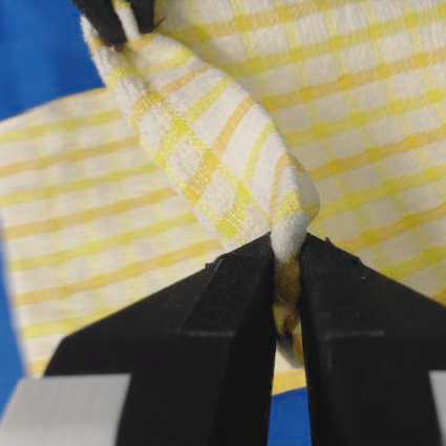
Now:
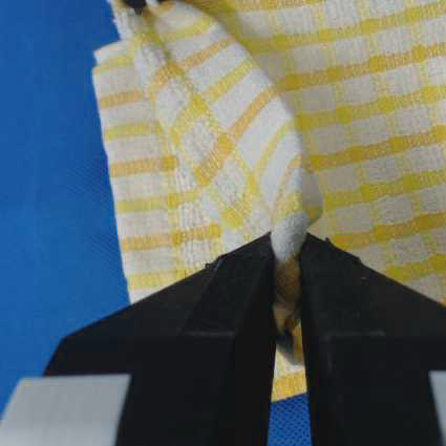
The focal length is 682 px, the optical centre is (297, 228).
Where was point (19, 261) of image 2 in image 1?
out of view
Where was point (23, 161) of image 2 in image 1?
out of view
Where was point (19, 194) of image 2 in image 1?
out of view
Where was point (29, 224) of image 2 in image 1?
out of view
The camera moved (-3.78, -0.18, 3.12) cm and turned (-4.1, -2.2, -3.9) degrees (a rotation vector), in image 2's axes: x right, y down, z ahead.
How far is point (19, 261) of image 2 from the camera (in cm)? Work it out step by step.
In image 1: out of view, so can't triangulate
Depth: about 24.3 cm
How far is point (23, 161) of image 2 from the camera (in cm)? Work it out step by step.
In image 1: out of view, so can't triangulate
Depth: about 25.4 cm
